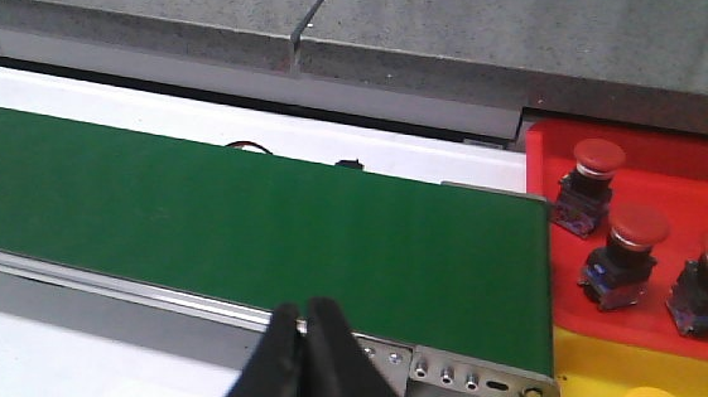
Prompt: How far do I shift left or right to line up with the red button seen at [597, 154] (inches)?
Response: right by 8.8 in

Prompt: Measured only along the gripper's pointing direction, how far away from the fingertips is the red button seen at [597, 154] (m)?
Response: around 0.361 m

